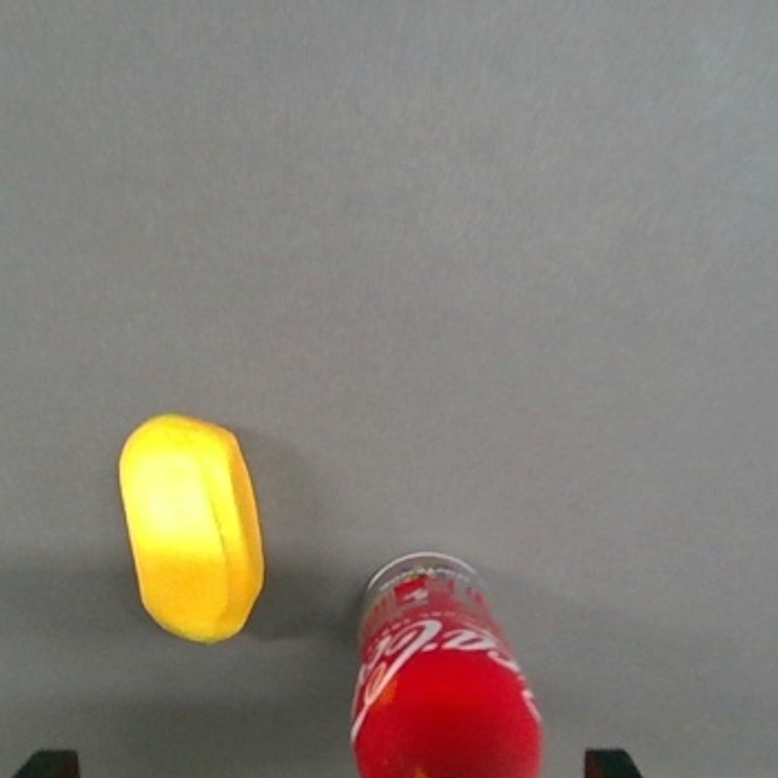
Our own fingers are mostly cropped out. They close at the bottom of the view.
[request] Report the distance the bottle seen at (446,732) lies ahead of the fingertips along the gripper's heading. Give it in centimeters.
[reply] 3.1
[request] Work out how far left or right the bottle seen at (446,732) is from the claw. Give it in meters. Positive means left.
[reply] -0.025
